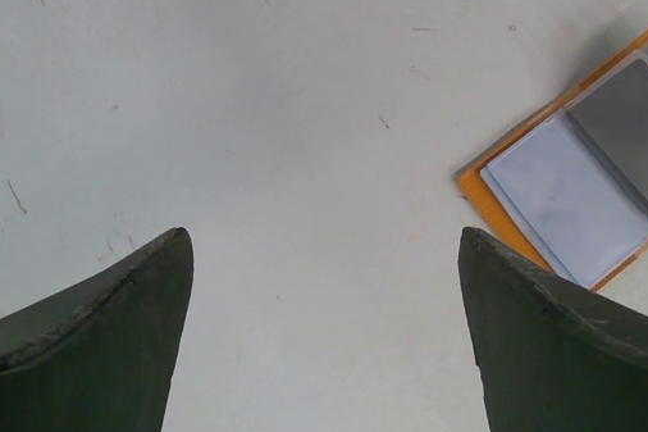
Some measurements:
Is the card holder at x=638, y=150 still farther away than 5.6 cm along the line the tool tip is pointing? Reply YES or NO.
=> YES
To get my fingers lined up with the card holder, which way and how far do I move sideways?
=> 18.3 cm right
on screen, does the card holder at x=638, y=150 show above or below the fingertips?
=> above
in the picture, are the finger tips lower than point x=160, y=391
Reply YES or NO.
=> NO
